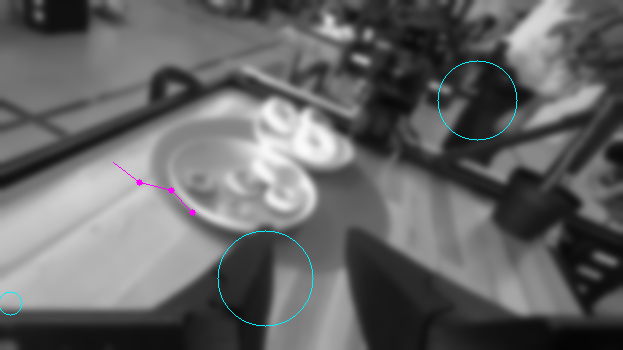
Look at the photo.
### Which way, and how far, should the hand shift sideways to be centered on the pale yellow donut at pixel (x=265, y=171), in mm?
42 mm left

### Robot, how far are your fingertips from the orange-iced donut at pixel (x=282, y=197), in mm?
359 mm

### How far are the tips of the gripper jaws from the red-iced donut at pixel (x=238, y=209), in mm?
315 mm

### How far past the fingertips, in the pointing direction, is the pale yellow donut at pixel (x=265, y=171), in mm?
371 mm

